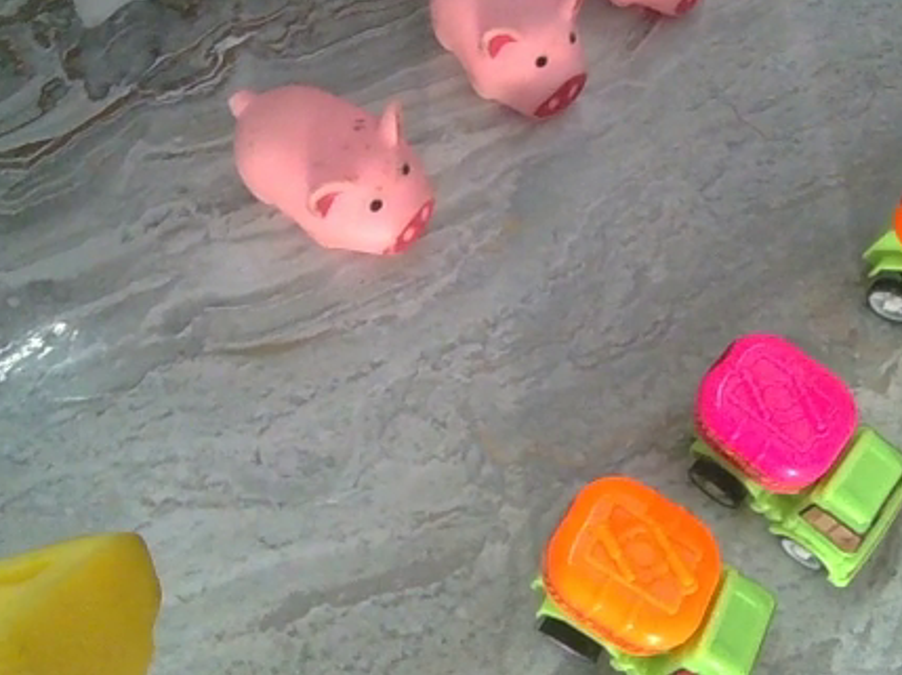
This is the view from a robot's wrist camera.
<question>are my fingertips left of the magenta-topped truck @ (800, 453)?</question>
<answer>Yes</answer>
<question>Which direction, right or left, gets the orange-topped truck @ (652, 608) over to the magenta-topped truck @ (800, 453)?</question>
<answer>Right</answer>
